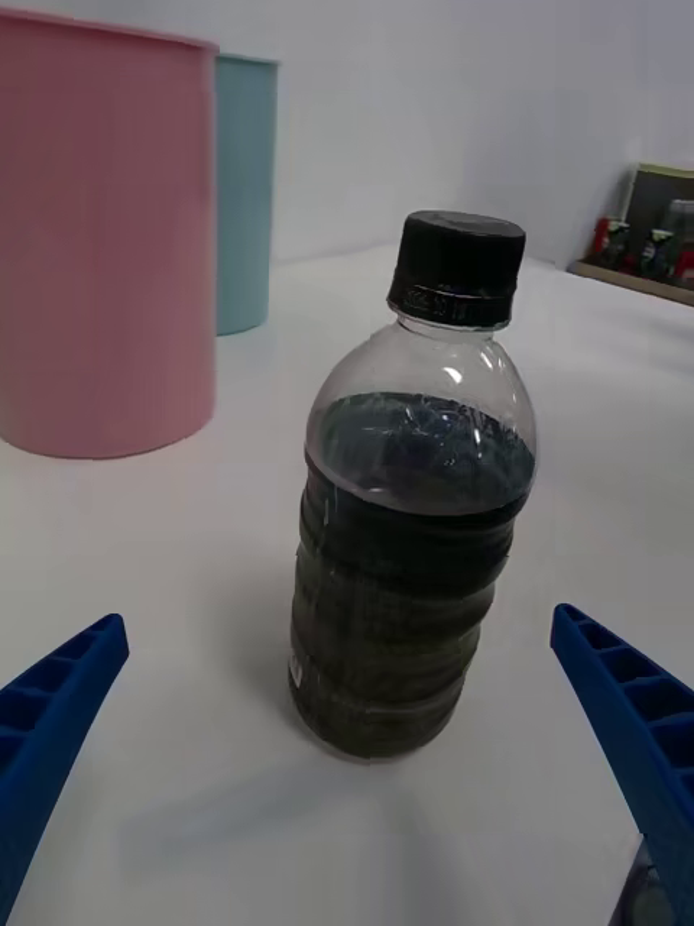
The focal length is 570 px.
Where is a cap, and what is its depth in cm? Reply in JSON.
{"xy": [444, 268], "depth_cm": 13.2}
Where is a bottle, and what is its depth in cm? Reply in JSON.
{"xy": [420, 465], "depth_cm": 14.3}
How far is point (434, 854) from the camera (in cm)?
18.5
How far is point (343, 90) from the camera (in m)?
0.710
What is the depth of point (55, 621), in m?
0.253
